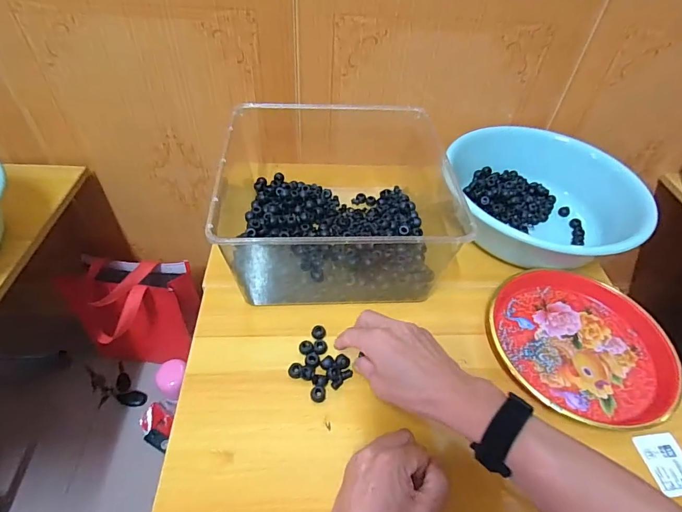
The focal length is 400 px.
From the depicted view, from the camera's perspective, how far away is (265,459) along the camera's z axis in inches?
16.45

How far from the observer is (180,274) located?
83.9 cm

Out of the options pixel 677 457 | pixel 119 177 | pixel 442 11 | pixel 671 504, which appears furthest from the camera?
pixel 119 177

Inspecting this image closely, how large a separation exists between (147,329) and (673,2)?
106.3 centimetres

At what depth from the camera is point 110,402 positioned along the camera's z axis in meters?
0.909

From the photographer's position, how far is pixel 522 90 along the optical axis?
64.6 centimetres

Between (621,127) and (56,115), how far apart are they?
36.88 inches

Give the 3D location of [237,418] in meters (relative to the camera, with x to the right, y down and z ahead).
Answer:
(-0.113, 0.179, 0.443)

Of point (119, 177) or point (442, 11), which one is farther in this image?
point (119, 177)

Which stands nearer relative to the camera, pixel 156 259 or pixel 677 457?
pixel 677 457

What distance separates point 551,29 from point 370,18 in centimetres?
26.2

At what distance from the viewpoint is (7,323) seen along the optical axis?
84.7cm

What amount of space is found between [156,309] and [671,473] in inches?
33.37

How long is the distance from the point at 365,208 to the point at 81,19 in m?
0.473

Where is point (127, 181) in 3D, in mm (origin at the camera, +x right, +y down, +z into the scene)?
(-400, -139, 756)

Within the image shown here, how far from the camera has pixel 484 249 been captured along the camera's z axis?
61.2 centimetres

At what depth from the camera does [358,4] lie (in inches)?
21.53

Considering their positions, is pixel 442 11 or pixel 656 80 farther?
pixel 656 80

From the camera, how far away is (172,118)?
0.666 m

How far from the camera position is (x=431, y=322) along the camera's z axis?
55.2 cm

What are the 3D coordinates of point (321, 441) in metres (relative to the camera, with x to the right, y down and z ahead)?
(-0.021, 0.199, 0.432)

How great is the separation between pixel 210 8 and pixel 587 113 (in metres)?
0.610

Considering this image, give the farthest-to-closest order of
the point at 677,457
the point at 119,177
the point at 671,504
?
the point at 119,177
the point at 677,457
the point at 671,504
